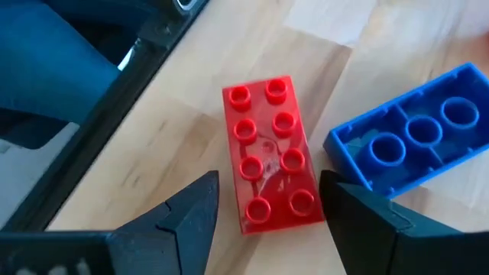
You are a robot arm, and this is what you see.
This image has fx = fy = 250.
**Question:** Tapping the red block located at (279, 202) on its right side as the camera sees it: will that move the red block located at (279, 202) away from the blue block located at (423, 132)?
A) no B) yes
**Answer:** B

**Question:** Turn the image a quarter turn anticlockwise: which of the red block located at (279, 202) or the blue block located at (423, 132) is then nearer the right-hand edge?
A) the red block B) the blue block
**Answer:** A

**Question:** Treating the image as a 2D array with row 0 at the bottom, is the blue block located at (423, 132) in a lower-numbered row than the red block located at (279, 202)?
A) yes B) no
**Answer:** B

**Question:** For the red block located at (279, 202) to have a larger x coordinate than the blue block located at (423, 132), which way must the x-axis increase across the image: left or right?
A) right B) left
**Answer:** B

